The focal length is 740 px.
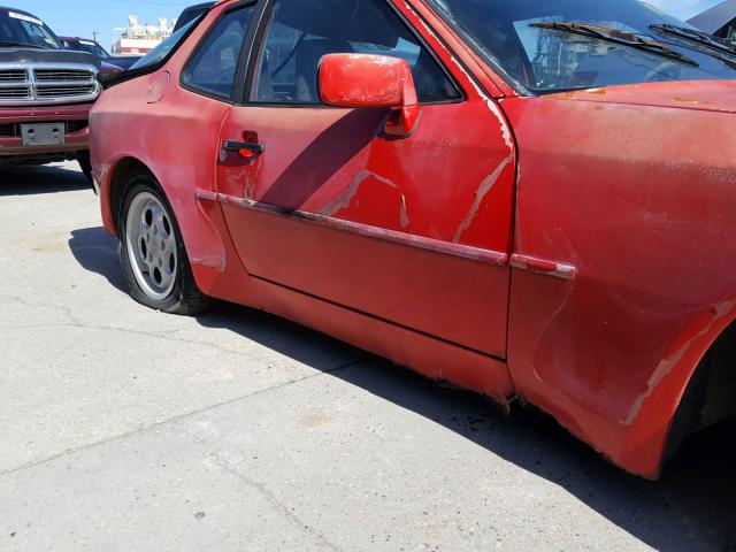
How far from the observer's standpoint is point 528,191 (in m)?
2.06

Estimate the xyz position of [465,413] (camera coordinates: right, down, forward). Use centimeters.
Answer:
(37, 52, 279)

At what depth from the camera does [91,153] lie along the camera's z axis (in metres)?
4.15

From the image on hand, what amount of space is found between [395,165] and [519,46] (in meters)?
0.56

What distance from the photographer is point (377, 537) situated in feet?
6.83

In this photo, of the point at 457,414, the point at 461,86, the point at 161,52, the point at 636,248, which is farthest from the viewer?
the point at 161,52

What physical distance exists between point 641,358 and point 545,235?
411mm

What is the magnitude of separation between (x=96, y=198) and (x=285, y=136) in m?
5.19

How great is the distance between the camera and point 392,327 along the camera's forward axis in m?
2.60

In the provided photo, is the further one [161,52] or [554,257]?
[161,52]

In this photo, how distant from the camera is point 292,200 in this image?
2795mm

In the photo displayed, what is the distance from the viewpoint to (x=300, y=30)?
2990 millimetres

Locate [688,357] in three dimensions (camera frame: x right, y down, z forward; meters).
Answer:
(0.78, 0.20, 1.81)

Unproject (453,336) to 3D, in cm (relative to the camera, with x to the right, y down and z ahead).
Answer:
(28, 19, 238)

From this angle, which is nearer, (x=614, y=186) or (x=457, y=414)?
(x=614, y=186)

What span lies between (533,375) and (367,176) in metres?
0.85

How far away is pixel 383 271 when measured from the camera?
2529 millimetres

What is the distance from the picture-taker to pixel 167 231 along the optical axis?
12.2 ft

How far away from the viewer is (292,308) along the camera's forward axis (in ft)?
10.1

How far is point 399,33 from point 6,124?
239 inches

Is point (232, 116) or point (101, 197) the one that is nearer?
point (232, 116)

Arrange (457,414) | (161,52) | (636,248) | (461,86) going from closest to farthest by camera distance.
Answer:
1. (636,248)
2. (461,86)
3. (457,414)
4. (161,52)

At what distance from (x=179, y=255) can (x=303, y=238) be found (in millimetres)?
1041
